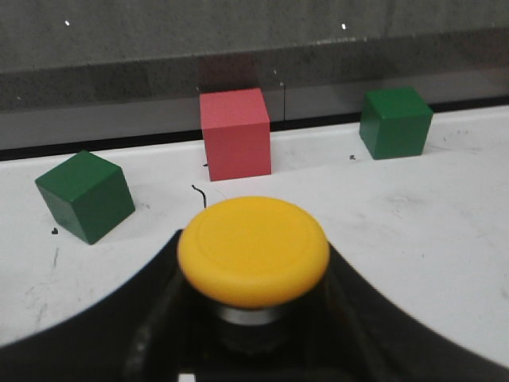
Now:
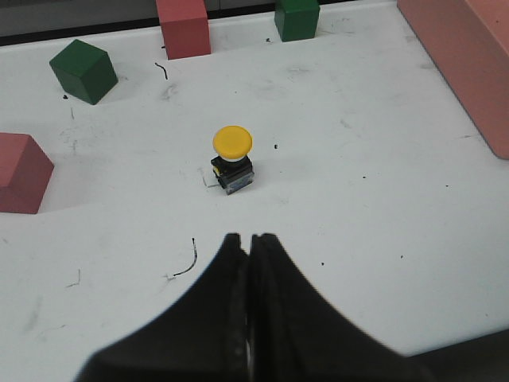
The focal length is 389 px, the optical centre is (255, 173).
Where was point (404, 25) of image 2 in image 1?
out of view
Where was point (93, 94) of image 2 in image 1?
[91, 228]
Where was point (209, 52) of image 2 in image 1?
[269, 171]
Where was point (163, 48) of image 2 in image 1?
[205, 166]
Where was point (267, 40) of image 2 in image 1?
[351, 157]
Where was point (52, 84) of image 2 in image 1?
[41, 212]
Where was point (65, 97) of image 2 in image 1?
[55, 231]
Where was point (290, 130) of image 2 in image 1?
[411, 304]
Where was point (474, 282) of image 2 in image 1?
out of view
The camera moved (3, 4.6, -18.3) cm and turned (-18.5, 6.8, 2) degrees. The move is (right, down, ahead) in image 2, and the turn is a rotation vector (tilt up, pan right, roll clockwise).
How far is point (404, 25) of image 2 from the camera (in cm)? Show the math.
In image 1: out of view, so can't triangulate
Depth by eye ≈ 57.7 cm
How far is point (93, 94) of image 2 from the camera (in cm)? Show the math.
In image 1: (91, 228)
Lens distortion: small
Without the rotation = (91, 228) rotated by (18.5, -6.8, -2) degrees = (32, 108)
Parallax in x = 32 - 93 = -61 px
Pixels from centre = 32 - 255 = -223 px
Depth = (focal length · move right - pixels from centre · move ahead) / parallax = (389 · 3 - (-223) · (-18.3)) / (-61) = (1167 - 4080.9) / (-61) = -2913.9 / (-61) = 47.8 cm
